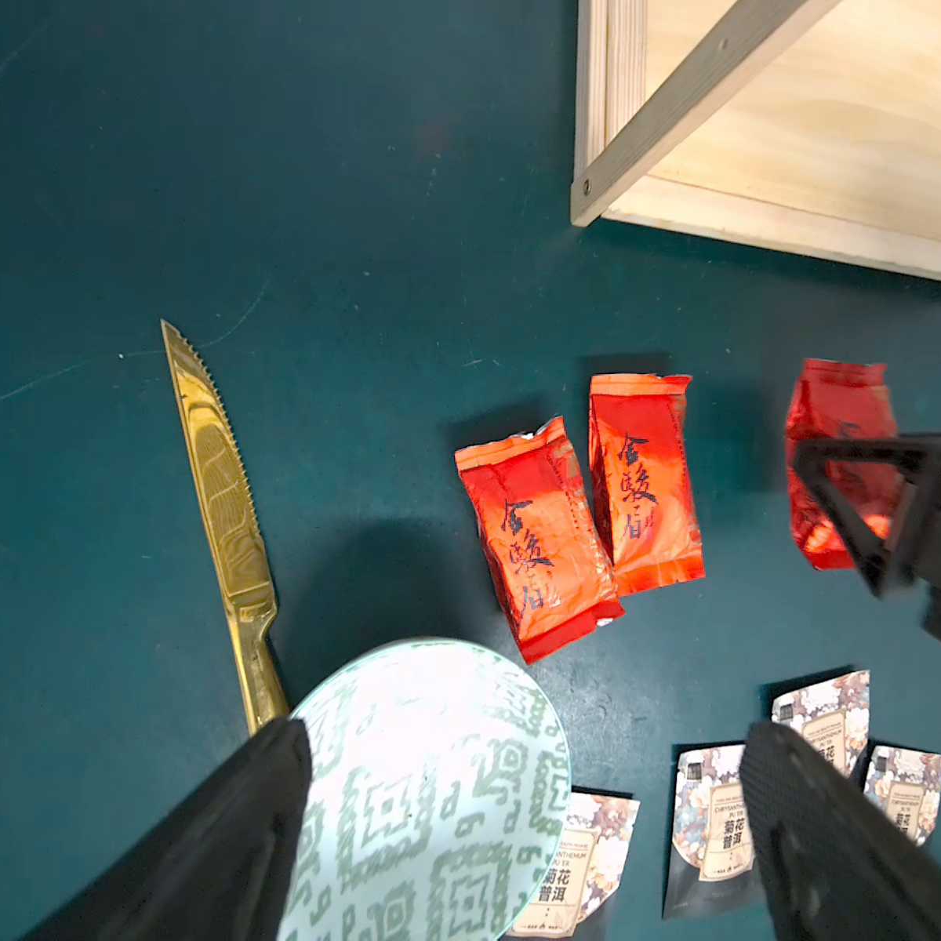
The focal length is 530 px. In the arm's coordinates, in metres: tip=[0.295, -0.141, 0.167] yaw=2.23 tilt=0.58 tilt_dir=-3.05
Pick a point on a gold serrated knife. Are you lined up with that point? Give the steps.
Gold serrated knife: at (219, 481)
Where the gripper would land: (415, 575)
Offset right in the picture ≈ -0.080 m
Offset up in the picture ≈ 0.042 m
Picture right, in the arm's axes = (cos(yaw), sin(yaw)) = (cos(2.23), sin(2.23)) = (-0.612, 0.790)
Picture up, in the arm's axes = (-sin(yaw), cos(yaw)) = (-0.790, -0.612)
Move = offset right × picture right + offset up × picture up = -0.080 × (-0.612, 0.790) + 0.042 × (-0.790, -0.612) = (0.016, -0.089) m
New position = tip + move = (0.295, -0.141) + (0.016, -0.089) = (0.311, -0.230) m
Distance to move = √(0.016² + (-0.089)²) = 0.090 m
Lined up (within 0.02 m)? 0.090 ≥ 0.02, so no
